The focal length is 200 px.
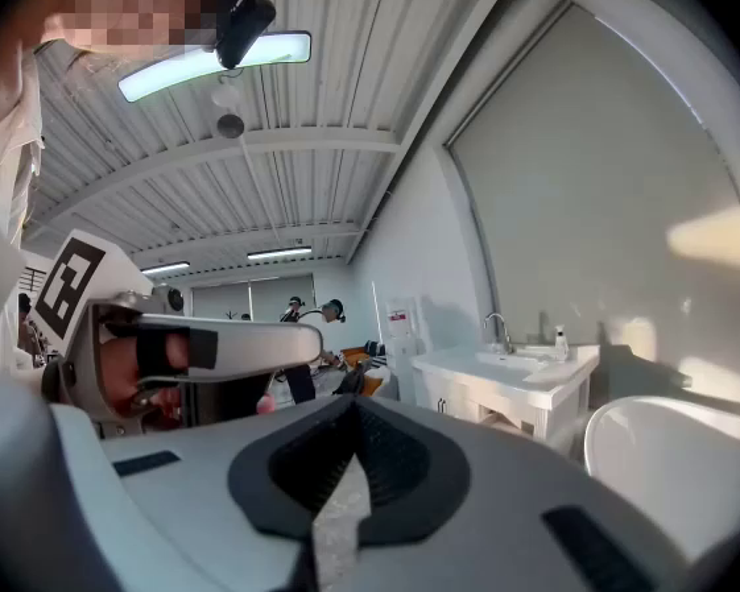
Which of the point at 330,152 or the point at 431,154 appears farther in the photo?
the point at 330,152

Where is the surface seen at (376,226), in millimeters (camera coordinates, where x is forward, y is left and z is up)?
(3298, -116, 1196)

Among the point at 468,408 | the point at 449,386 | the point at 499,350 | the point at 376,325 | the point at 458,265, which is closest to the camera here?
the point at 468,408

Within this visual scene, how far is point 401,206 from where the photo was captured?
2.33 m

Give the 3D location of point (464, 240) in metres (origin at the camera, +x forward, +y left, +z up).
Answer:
(1.421, -0.728, 0.425)

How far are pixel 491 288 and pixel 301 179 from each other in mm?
2399

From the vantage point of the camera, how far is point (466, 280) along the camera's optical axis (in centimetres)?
144.9

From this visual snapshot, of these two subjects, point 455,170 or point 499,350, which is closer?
point 499,350

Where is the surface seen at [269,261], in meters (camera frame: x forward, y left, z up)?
(4.151, 2.250, 0.779)

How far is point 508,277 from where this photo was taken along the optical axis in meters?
1.23

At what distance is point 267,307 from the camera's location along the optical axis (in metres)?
4.11

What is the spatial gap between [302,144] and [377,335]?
3380 mm

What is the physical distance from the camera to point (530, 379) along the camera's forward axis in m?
0.66

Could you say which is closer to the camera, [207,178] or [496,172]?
[496,172]

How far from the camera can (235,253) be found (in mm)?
3526

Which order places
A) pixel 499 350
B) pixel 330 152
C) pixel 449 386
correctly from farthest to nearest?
pixel 330 152
pixel 499 350
pixel 449 386

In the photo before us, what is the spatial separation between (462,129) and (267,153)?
1.87m

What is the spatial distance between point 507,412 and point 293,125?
2450mm

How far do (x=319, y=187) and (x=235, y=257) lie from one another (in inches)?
99.61

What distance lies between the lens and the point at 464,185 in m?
1.49

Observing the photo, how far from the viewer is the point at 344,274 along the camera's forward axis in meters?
4.71

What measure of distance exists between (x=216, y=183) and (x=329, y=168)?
4.492 feet

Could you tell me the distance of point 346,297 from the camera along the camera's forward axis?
464.3cm
